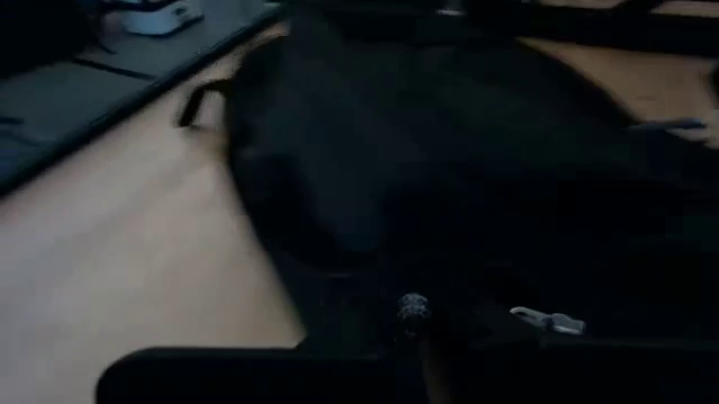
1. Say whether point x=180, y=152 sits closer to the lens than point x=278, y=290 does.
Nope.
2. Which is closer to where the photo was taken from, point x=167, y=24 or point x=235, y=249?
Point x=235, y=249.
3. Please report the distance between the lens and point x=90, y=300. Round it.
0.29 metres.
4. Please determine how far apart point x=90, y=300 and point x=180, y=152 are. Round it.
0.19 metres.
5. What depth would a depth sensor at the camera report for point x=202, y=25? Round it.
3.26 metres.
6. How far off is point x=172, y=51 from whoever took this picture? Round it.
2.91 metres.
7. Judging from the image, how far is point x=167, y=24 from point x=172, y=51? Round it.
0.46 metres.
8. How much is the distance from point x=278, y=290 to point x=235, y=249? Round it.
0.06 metres.
